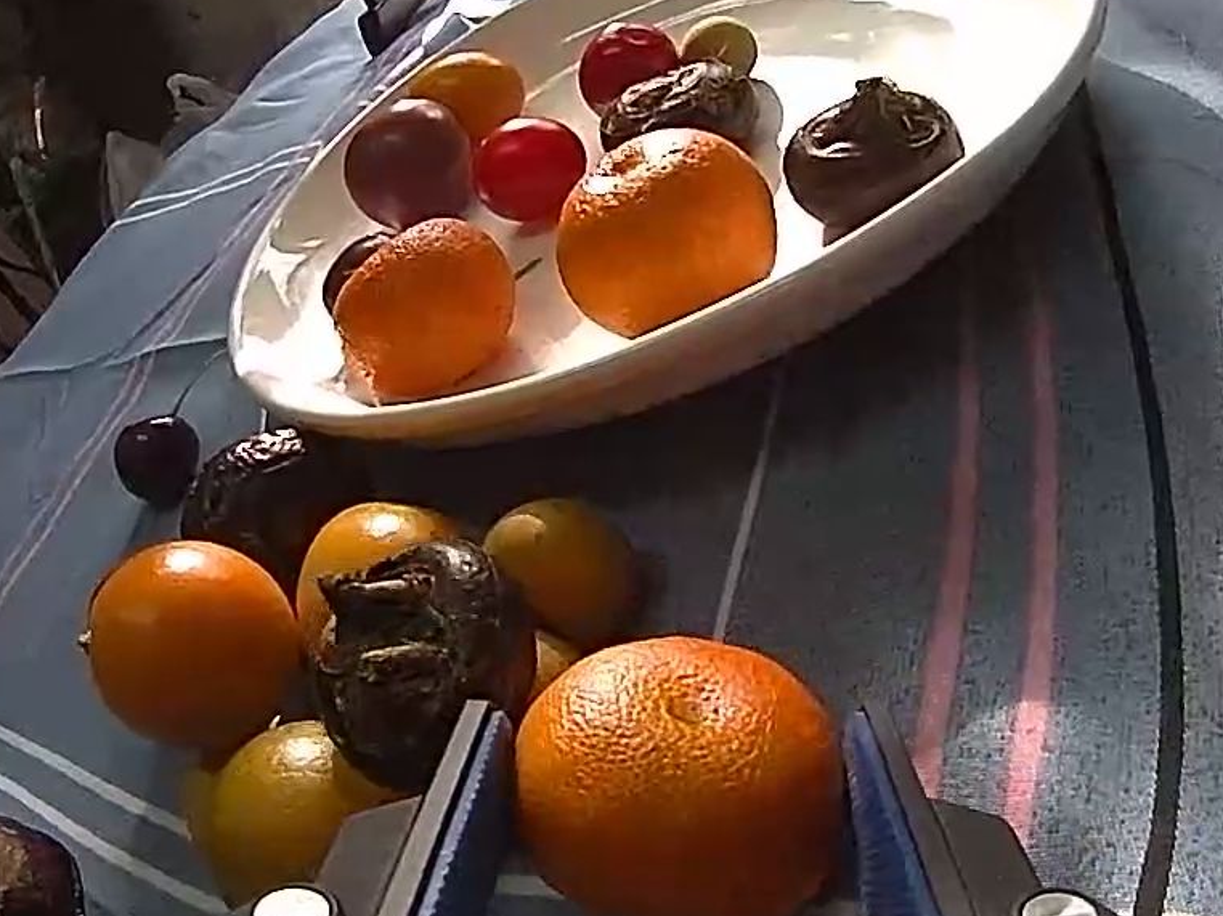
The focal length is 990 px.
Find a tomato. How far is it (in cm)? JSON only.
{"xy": [535, 158], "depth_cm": 25.6}
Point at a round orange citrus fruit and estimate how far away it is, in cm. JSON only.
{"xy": [188, 644], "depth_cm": 14.5}
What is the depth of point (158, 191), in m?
0.503
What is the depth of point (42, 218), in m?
1.556
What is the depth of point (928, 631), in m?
0.145
